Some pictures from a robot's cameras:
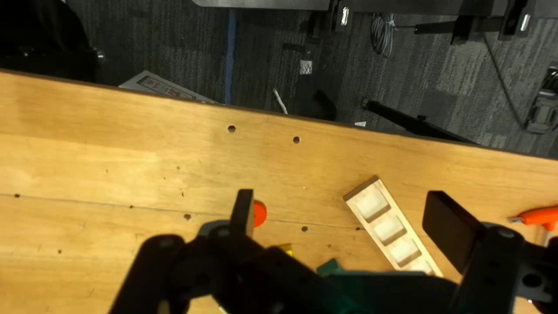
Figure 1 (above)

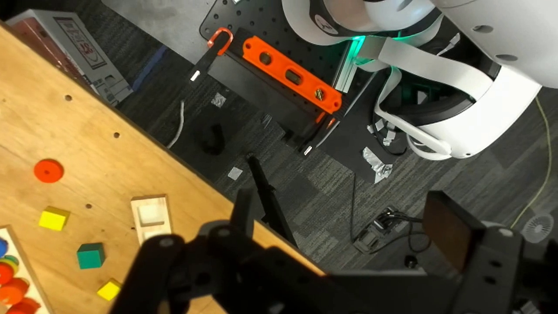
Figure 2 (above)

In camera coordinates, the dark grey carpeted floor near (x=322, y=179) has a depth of 1.630 m.
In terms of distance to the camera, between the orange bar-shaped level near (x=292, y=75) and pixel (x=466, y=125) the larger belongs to the orange bar-shaped level near (x=292, y=75).
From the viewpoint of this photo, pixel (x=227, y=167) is 1.513 m away.
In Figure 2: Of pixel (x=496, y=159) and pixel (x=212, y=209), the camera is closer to pixel (x=212, y=209).
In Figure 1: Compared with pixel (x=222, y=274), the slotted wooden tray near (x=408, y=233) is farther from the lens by 0.340 m.
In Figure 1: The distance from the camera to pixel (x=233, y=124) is 0.372 m.
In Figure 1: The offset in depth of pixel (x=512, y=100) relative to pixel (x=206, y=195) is 1.020 m.
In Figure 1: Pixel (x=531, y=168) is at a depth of 0.445 m.
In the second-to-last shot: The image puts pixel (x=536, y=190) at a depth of 0.462 m.
